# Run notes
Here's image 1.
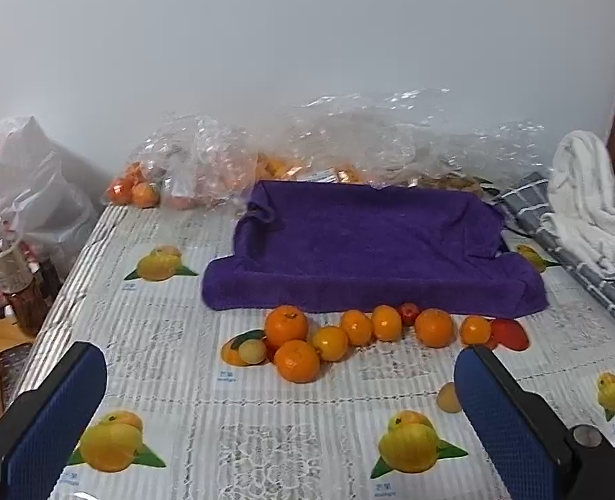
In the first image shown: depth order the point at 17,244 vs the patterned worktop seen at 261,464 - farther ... the point at 17,244
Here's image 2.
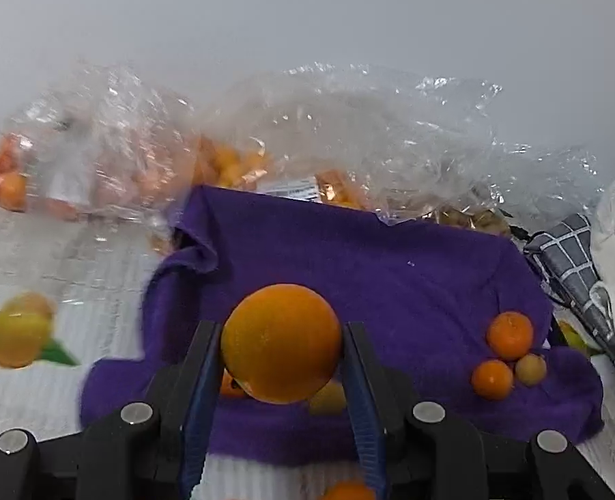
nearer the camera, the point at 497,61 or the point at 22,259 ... the point at 22,259
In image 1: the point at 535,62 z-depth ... 0.614 m
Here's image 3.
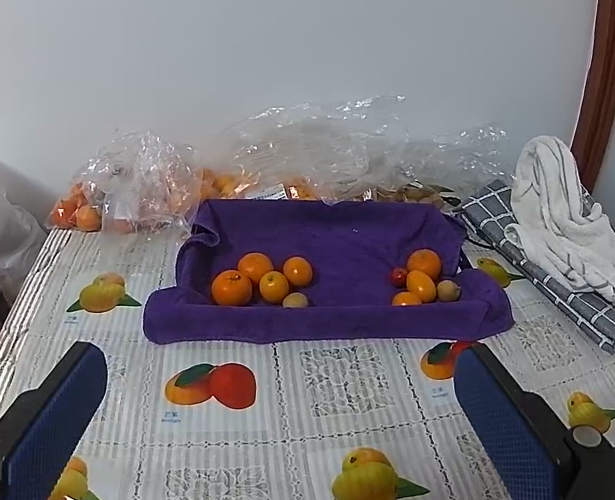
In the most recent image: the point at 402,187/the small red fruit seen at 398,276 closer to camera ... the small red fruit seen at 398,276
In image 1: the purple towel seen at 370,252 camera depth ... 0.522 m
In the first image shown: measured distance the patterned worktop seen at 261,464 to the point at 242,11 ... 0.593 m
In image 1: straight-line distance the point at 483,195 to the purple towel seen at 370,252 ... 0.268 m
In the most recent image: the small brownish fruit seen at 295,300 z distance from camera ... 0.432 m
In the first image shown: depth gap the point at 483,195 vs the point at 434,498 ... 0.376 m
